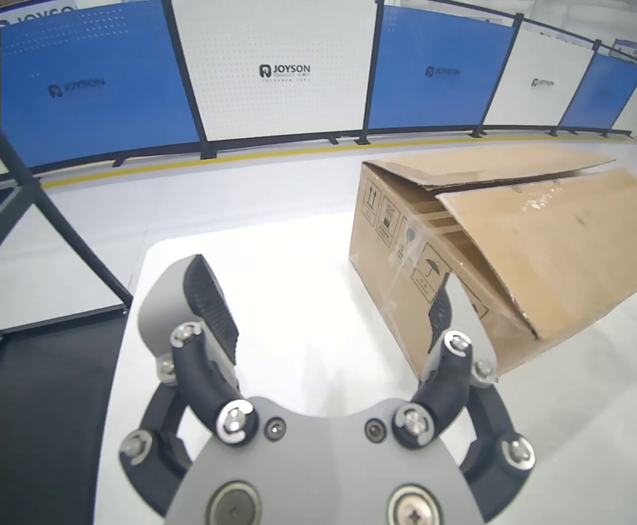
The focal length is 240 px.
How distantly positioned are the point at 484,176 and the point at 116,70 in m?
2.473

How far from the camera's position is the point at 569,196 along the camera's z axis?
20.4 cm

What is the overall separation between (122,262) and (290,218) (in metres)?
0.973

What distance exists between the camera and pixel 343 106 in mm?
2179

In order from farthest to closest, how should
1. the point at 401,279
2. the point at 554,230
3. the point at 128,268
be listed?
1. the point at 128,268
2. the point at 401,279
3. the point at 554,230

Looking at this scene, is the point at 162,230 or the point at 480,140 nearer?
the point at 162,230

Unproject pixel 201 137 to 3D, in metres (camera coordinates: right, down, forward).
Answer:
(-1.101, -1.103, 2.049)

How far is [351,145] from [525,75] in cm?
195.7

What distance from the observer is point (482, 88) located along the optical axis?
227.3 centimetres

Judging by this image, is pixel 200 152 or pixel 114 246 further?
pixel 200 152

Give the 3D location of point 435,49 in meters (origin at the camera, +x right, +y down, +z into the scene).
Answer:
(0.946, -1.845, 1.938)

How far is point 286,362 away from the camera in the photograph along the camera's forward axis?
281mm

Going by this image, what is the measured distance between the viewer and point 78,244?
437 millimetres

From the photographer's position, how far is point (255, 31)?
5.339ft

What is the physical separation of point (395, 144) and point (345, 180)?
93.8cm

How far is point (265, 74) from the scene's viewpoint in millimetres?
1851

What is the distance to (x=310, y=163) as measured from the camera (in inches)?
83.35

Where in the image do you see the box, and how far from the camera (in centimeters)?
[497, 248], 15.9 centimeters
